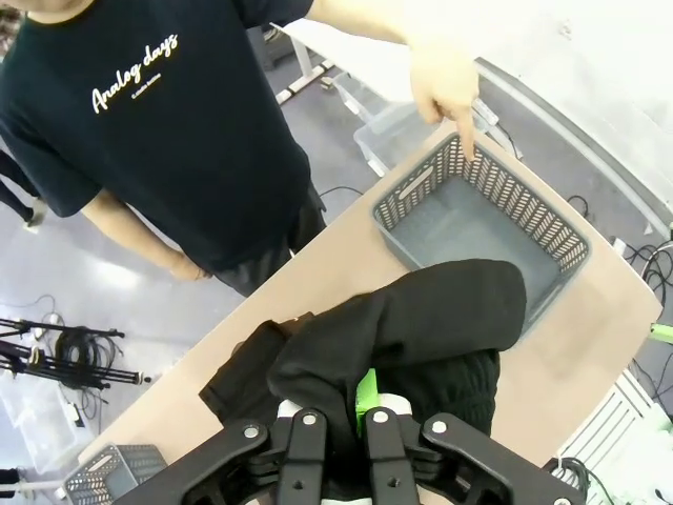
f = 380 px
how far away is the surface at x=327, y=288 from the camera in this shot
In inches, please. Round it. 27 in
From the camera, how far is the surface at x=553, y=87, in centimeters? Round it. 152 cm
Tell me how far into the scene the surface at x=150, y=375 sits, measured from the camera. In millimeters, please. 1630 mm
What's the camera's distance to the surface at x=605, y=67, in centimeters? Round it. 116 cm
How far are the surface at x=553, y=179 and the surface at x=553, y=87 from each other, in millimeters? 464 mm
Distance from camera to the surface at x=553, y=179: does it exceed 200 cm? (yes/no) no
